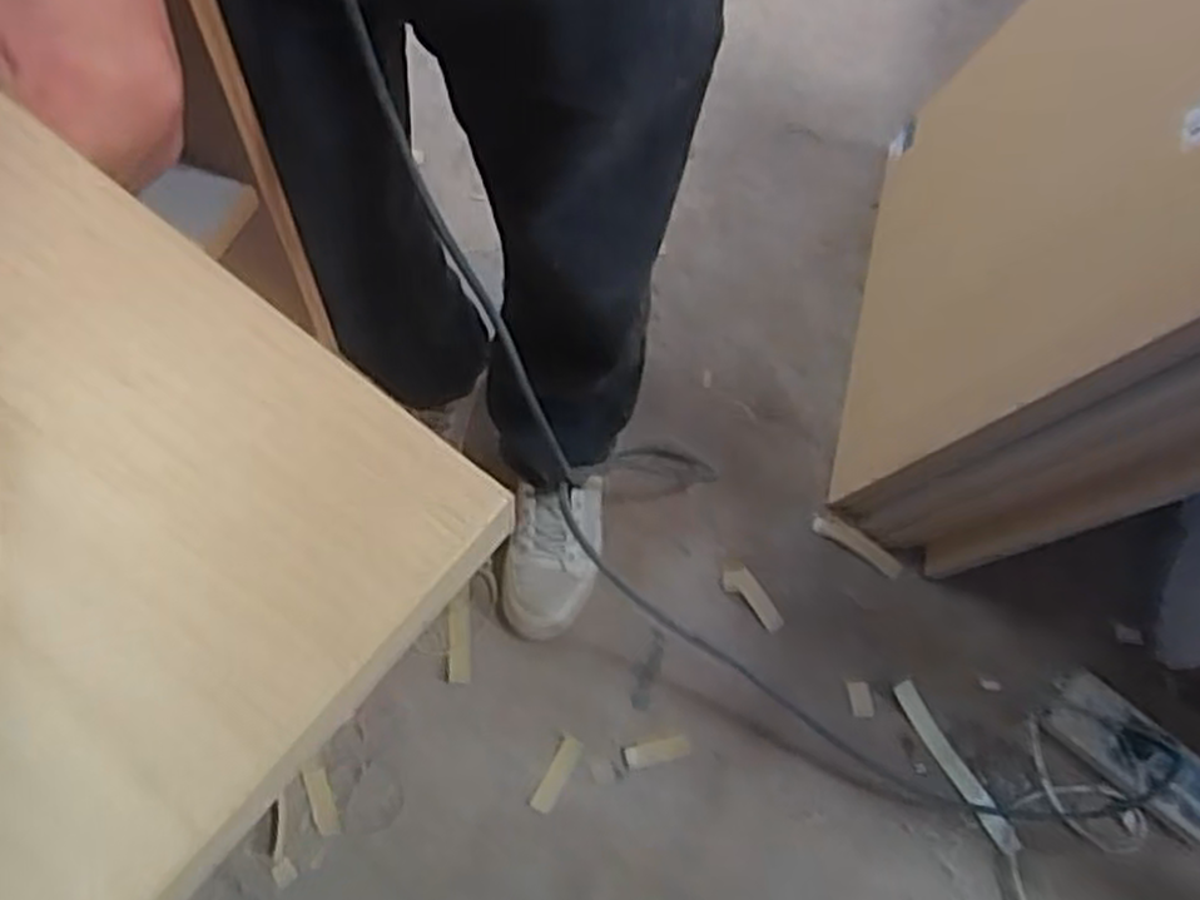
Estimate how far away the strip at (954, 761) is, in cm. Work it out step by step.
Opposite edges: (895, 684), (1015, 854)
True span ≈ 21.9 cm
Span in the image = sqrt((1015 - 895)^2 + (854 - 684)^2) = 208 px
Focal length ≈ 960 px
Distance = focal length * true span / span in the image = 960 * 21.9 / 208 = 101.1 cm
